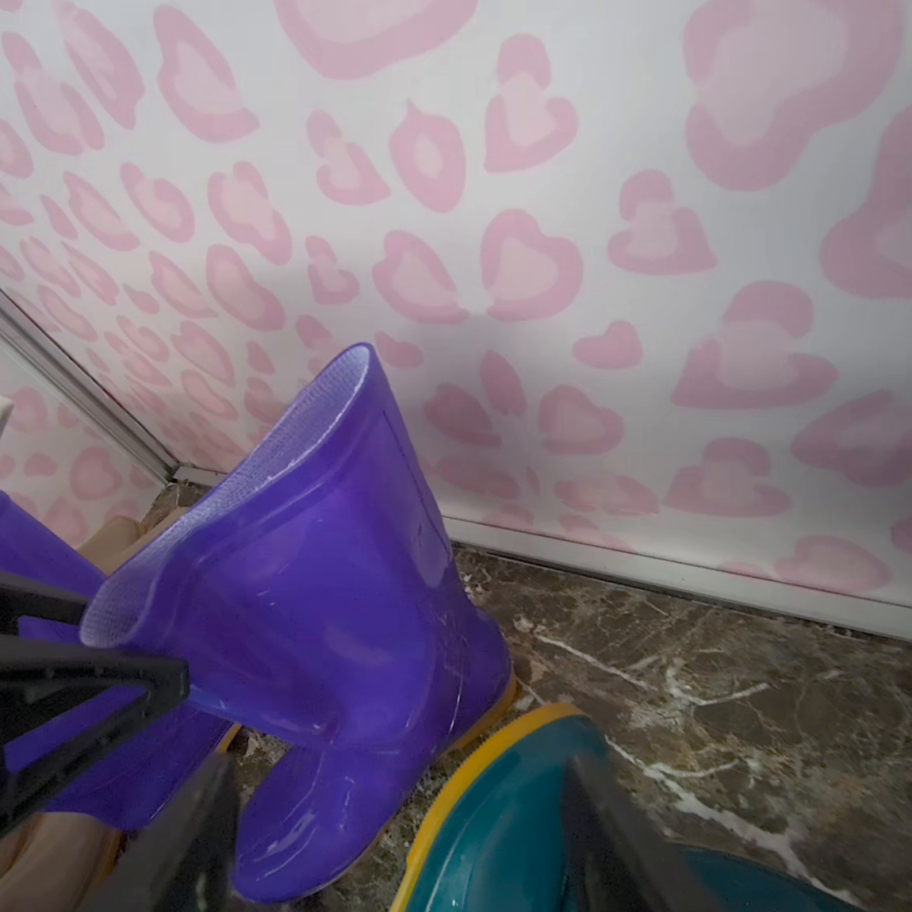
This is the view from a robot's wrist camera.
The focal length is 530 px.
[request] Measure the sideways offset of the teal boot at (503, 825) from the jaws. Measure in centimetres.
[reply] 5.6cm right or so.
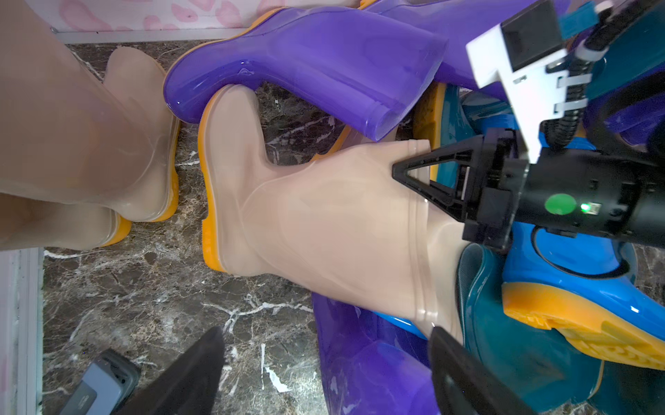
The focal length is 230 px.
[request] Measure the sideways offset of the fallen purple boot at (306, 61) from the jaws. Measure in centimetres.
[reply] 2.5cm left or so.
